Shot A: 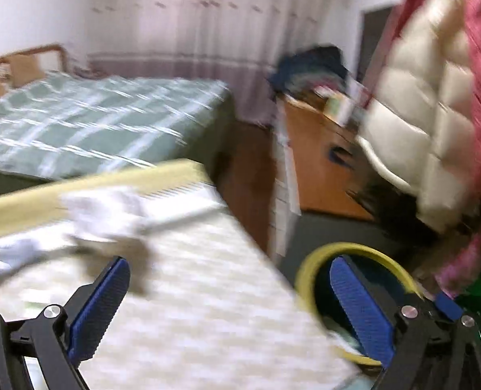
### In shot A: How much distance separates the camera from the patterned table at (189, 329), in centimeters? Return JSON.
{"result_cm": 22.0}

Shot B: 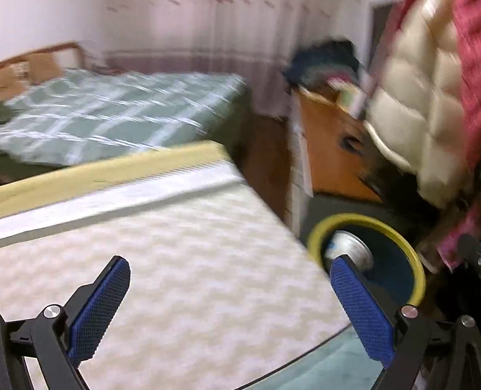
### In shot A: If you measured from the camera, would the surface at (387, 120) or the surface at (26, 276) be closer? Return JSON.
{"result": "surface at (26, 276)"}

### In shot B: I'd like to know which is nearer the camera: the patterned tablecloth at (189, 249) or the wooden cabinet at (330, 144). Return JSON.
{"result": "patterned tablecloth"}

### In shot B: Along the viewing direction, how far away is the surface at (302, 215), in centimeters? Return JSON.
{"result_cm": 86.3}

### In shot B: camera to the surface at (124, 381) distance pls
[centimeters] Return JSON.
{"result_cm": 16.4}

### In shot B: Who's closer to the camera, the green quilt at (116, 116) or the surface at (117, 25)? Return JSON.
{"result": "green quilt at (116, 116)"}

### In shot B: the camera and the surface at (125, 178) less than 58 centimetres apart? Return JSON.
{"result": true}

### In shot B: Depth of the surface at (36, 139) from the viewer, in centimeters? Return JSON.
{"result_cm": 88.3}

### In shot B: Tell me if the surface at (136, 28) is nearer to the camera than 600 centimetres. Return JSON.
{"result": true}

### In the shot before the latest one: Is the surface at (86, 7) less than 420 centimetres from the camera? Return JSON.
{"result": true}

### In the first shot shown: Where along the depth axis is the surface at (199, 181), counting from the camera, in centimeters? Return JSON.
{"result_cm": 41.0}

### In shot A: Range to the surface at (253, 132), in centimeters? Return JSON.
{"result_cm": 284.3}

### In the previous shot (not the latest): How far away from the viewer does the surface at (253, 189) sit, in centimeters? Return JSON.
{"result_cm": 186.4}

